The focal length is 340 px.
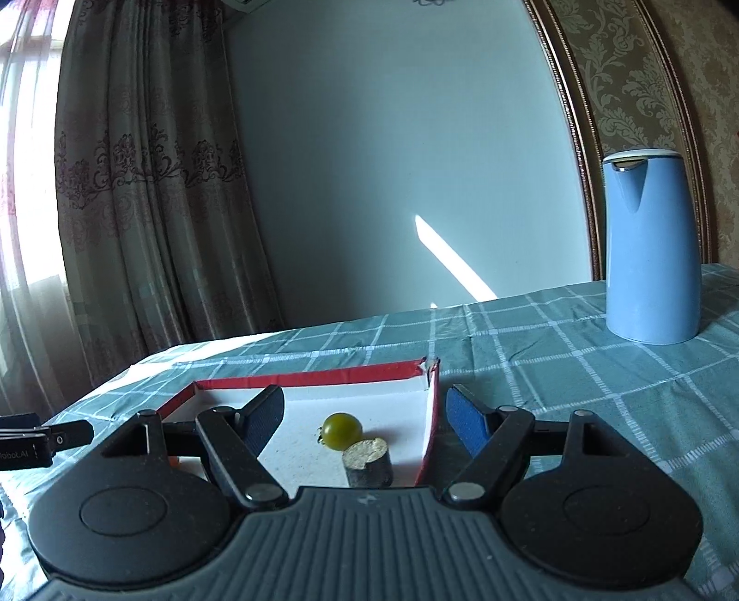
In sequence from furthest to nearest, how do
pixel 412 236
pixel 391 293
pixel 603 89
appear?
1. pixel 391 293
2. pixel 412 236
3. pixel 603 89

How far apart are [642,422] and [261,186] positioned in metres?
1.436

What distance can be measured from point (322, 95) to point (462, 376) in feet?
3.859

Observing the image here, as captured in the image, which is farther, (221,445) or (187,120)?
(187,120)

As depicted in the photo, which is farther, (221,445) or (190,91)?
(190,91)

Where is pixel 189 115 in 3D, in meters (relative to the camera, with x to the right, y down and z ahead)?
(-0.708, -0.770, 1.102)

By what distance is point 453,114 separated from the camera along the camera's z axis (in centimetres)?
94.1

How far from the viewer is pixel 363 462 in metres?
0.222

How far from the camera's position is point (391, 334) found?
0.558 meters

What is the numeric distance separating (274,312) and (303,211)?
17.61 inches

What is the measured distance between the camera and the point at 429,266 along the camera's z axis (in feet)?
3.709

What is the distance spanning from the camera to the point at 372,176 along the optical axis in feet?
3.706

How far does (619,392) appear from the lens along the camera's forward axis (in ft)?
0.825

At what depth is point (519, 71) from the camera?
791 mm

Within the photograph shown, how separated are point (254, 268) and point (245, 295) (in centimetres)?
13.4

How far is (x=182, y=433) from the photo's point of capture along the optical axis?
0.085m

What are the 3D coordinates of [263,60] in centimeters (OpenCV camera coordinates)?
(-43.9, -105.6, 116.1)

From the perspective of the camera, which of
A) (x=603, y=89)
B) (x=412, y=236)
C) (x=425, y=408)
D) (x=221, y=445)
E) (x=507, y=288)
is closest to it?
(x=221, y=445)

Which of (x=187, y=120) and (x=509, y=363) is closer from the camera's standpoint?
(x=509, y=363)

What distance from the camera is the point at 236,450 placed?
71 mm

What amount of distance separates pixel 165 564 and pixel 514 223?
3.541 feet

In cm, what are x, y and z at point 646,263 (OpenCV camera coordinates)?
(32.3, -5.0, 29.8)

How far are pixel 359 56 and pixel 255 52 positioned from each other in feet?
1.758
